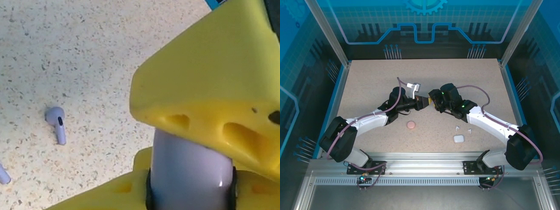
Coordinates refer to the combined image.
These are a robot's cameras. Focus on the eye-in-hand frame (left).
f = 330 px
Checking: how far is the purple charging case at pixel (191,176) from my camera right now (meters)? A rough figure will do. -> roughly 0.07 m
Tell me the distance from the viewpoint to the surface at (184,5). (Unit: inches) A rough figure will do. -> roughly 21 in
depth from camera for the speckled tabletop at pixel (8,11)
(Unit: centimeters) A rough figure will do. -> roughly 32 cm
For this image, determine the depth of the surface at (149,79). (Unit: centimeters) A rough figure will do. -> roughly 8 cm
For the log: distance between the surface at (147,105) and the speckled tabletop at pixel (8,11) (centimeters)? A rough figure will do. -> roughly 29 cm
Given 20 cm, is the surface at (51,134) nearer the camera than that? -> no
